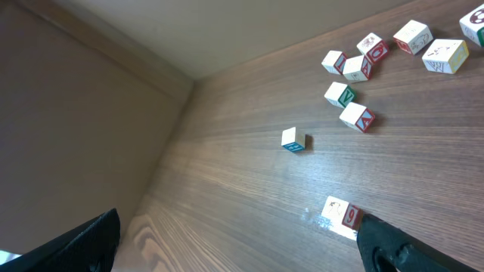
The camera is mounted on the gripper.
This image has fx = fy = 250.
<question>Which way, right or left in the image, would the outline-printed cube @ column 340, row 94 be shoved if the whitish wooden cube @ column 446, row 55 were pushed straight into it?</question>
<answer>left</answer>
<question>If the gripper must avoid moving toward the outline-printed cube @ column 340, row 94, should it shift right or left in the camera image?</question>
<answer>left</answer>
<question>To put the whitish wooden cube @ column 446, row 55 at the image centre by turning the camera, should the camera turn left or right?</question>
<answer>right</answer>
